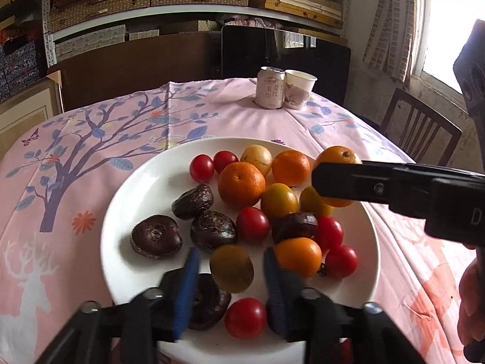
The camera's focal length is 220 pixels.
<question>If the camera panned left, would the white plate seen at column 136, row 194's distance from the centre of the view grow?</question>
<answer>no</answer>
<question>A rope from the camera is just long enough to reach the drink can seen at column 270, row 88. Would it reach the blurred yellow-green fruit seen at column 232, row 268 too?</question>
<answer>yes</answer>
